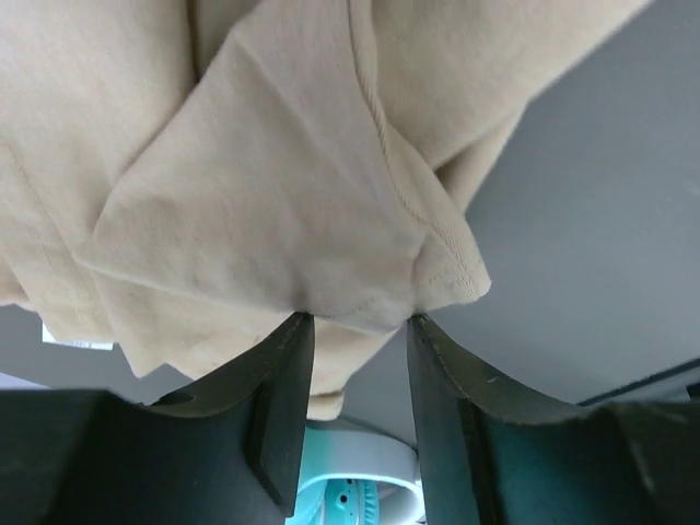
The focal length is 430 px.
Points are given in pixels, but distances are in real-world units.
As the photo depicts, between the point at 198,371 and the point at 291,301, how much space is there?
8.5 centimetres

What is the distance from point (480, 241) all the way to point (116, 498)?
0.399 feet

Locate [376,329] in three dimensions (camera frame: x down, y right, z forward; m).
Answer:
(0.023, 0.007, 0.150)

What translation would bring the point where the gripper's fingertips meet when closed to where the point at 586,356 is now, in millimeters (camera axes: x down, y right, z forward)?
(20, 98, 31)

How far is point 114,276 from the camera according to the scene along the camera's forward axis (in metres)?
0.151

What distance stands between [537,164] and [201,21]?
9.1 cm

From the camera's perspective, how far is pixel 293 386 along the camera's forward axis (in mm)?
106

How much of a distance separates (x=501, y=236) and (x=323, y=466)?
7.37 inches

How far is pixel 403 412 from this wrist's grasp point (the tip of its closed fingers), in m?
0.132

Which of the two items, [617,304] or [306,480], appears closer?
[617,304]

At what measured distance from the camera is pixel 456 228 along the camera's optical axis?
117mm

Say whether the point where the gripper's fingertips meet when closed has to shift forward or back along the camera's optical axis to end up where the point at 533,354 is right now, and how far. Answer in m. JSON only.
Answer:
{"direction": "forward", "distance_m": 0.037}

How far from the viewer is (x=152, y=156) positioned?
0.380 feet

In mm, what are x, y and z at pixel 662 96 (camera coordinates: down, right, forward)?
(-38, 70, 96)

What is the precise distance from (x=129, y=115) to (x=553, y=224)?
12.3 centimetres

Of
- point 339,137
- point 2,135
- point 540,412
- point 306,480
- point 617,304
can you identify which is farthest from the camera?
point 306,480

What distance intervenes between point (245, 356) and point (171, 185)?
0.182 ft

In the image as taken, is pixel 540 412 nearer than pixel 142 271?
Yes

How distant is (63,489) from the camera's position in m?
0.031

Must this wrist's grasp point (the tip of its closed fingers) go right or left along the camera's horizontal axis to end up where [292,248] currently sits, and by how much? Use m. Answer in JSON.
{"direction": "left", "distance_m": 0.020}

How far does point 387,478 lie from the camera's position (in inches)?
10.47

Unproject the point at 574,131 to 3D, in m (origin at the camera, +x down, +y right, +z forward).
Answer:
(-0.033, 0.055, 0.105)

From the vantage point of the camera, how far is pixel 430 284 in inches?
5.21

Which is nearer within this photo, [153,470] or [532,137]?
[153,470]

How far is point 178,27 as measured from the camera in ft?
0.311

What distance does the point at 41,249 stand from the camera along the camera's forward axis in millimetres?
155

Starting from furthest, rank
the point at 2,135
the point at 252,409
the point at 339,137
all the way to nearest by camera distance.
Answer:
the point at 2,135, the point at 339,137, the point at 252,409
